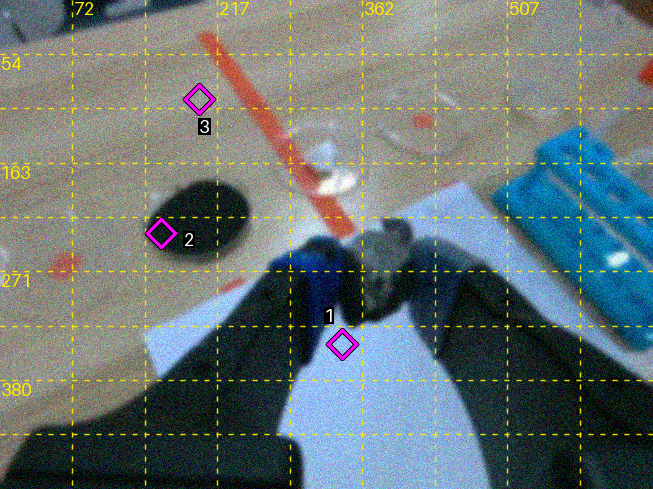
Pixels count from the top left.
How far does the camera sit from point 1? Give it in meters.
approximately 0.276 m
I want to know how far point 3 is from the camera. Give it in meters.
approximately 0.389 m
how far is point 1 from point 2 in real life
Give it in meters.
approximately 0.161 m
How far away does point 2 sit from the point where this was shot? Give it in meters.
approximately 0.305 m
